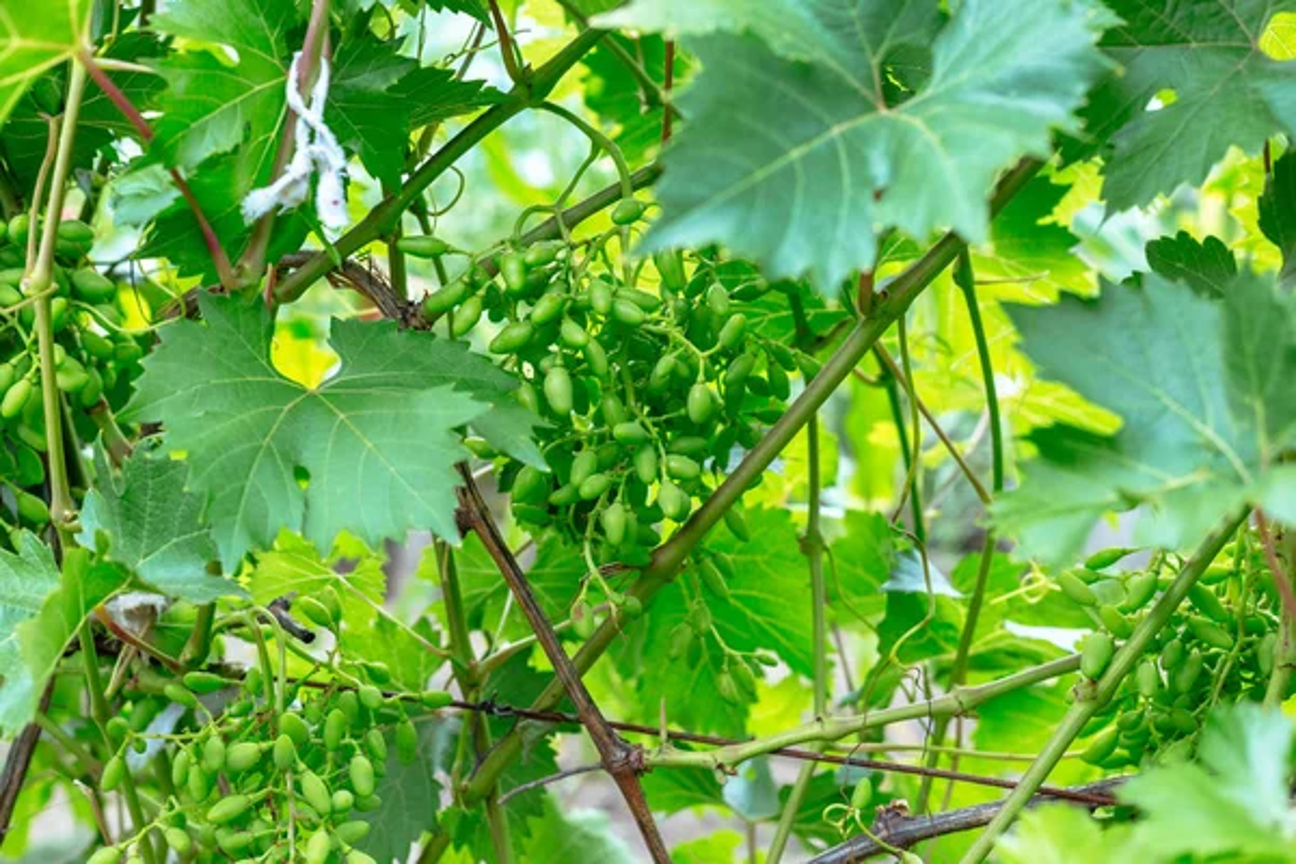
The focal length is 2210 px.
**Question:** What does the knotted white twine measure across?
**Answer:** ~30 mm

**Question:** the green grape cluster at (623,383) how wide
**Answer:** ~107 mm

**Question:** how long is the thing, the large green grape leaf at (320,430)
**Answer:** ~124 mm

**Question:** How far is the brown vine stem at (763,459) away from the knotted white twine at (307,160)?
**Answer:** ~185 mm

